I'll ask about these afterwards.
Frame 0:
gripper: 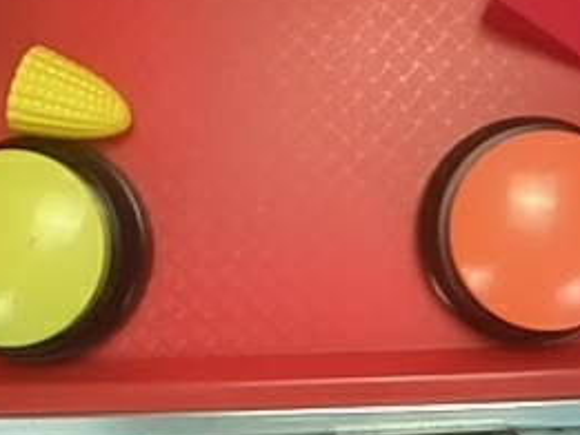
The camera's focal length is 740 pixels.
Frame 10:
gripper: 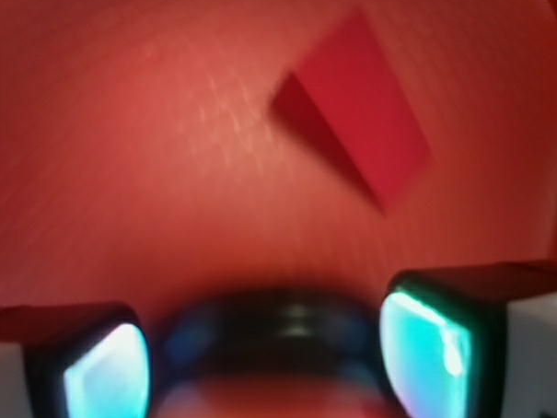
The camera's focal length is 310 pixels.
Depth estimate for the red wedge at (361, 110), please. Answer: 0.119 m
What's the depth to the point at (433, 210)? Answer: 0.135 m
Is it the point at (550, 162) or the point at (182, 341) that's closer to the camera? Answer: the point at (182, 341)
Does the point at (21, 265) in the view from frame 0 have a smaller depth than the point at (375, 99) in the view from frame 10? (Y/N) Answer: N
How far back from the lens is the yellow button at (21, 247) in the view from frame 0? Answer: 0.268 m
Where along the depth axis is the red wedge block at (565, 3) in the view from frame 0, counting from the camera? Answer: 0.281 m
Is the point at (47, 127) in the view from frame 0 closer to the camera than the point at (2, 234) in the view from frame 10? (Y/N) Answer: N
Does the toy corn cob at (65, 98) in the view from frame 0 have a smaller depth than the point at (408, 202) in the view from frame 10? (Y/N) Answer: N
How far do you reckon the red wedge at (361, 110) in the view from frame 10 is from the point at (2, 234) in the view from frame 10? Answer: 0.142 m
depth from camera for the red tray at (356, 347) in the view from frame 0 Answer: 0.295 m
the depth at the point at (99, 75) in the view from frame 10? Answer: 0.105 m
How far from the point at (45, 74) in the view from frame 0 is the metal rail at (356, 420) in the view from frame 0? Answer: 0.179 m
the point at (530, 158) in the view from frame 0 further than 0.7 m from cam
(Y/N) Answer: N
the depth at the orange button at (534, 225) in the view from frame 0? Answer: 0.269 m
